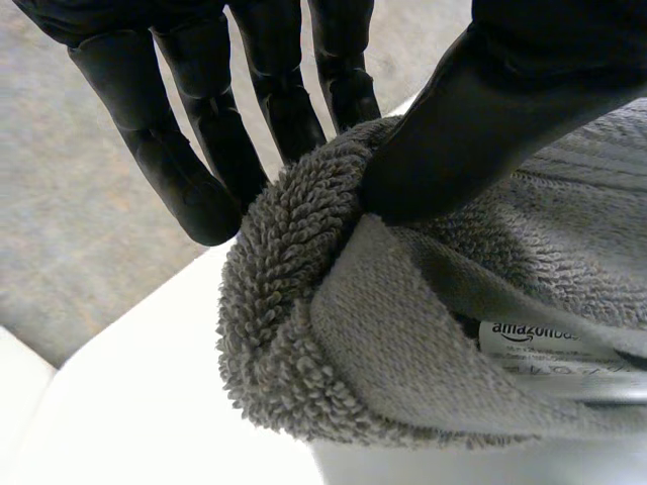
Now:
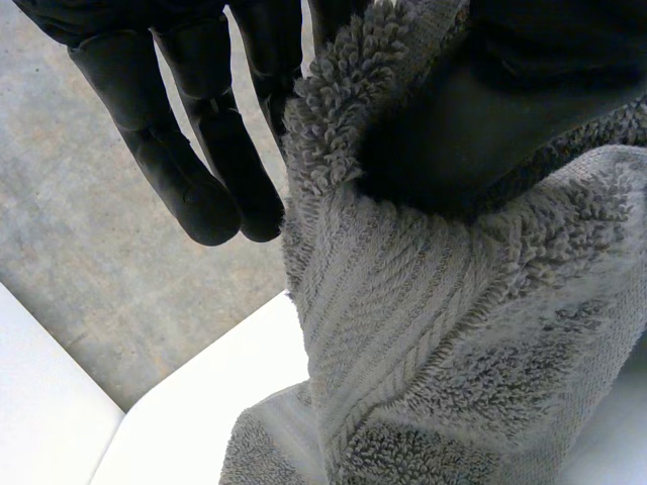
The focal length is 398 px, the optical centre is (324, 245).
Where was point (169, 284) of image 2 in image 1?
[94, 243]
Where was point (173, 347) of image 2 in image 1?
[103, 304]
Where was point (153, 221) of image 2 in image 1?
[71, 179]
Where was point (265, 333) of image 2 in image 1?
[193, 289]
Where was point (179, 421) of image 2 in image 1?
[110, 374]
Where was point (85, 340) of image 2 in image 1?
[8, 301]
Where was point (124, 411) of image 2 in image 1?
[57, 368]
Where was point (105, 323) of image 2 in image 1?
[28, 284]
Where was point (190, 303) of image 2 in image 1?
[118, 261]
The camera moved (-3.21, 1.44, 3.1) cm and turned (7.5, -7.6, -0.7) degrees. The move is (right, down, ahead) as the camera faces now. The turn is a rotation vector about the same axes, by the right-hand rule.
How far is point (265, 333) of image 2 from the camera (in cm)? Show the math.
Same point in image 1: (193, 289)
Lens distortion: small
With the camera's turn undone = (193, 289) rotated by (-7.5, 7.6, 0.7) degrees = (246, 339)
Shift in x = 246 - 265 = -19 px
Pixels from centre = 246 - 324 = -78 px
Depth = (focal length * move right - pixels from centre * move ahead) / shift = (398 * (-3.21) - (-78) * 3.1) / (-19) = (-1277.58 - (-241.8)) / (-19) = -1035.78 / (-19) = 54.5 cm
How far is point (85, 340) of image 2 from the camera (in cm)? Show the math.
Same point in image 1: (8, 301)
Lens distortion: small
With the camera's turn undone = (8, 301) rotated by (-7.5, 7.6, 0.7) degrees = (79, 345)
Shift in x = 79 - 85 = -6 px, too small to triangulate
Estimated depth ~ 62.3 cm
